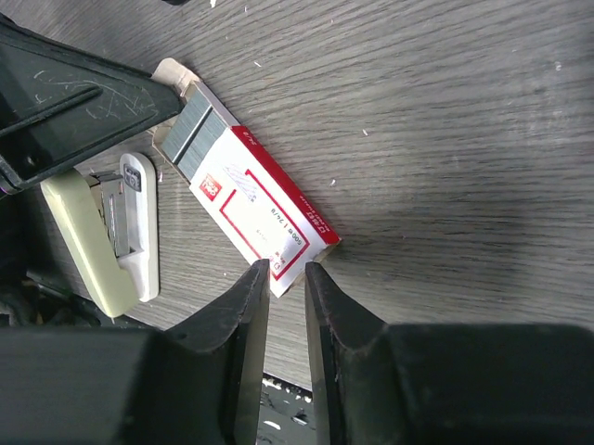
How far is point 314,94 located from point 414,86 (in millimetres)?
39

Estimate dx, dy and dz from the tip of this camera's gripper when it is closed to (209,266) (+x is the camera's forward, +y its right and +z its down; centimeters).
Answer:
(6.3, -4.6, 0.5)

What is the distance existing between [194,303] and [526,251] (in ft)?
0.618

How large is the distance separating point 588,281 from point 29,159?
0.704 feet

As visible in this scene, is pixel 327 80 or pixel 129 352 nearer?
pixel 129 352

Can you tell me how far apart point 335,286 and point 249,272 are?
3.4 centimetres

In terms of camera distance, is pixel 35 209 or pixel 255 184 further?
pixel 35 209

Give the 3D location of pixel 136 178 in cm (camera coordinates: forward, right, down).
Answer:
(22.1, -9.4, -2.9)

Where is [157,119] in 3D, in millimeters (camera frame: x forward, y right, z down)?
(173, -64, -51)

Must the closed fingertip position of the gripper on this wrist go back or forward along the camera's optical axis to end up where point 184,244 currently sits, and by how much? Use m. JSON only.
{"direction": "forward", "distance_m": 0.074}

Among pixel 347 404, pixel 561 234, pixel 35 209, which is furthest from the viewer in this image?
pixel 35 209

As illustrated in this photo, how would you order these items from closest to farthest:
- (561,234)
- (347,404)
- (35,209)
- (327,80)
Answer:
(347,404)
(561,234)
(327,80)
(35,209)

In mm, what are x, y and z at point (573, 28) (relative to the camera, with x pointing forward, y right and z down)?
(88, 68, -48)

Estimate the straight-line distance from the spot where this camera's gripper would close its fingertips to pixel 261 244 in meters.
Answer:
0.019

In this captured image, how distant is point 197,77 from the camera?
0.170 metres

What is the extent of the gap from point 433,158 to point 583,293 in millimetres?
56

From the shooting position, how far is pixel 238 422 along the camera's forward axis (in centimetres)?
7.1

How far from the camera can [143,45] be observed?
19.7 centimetres

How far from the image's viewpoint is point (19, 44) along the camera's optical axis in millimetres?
148

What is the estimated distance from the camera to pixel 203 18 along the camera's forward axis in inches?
6.41

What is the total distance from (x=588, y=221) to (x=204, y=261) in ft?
0.583

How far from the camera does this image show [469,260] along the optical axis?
0.386ft

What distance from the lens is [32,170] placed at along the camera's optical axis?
16.2cm

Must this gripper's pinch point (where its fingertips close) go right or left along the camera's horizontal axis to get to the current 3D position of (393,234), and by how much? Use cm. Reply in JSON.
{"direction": "right", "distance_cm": 3.9}

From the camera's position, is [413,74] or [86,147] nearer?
[413,74]

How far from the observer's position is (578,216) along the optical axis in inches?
3.80

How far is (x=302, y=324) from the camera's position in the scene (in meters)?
0.176
